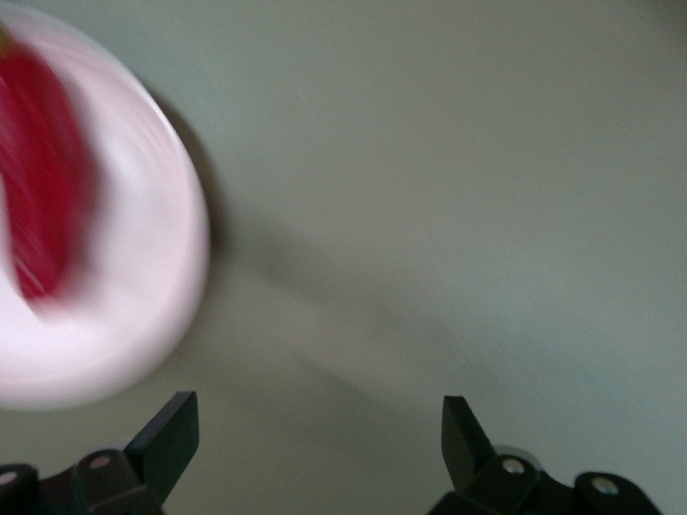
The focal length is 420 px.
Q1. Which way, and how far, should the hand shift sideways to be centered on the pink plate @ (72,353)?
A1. 15.0 centimetres to the left

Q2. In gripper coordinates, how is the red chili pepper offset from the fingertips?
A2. 15.2 centimetres to the left, 11.0 centimetres up, 6.9 centimetres forward

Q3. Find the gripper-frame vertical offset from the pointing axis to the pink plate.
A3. 0.2 centimetres up

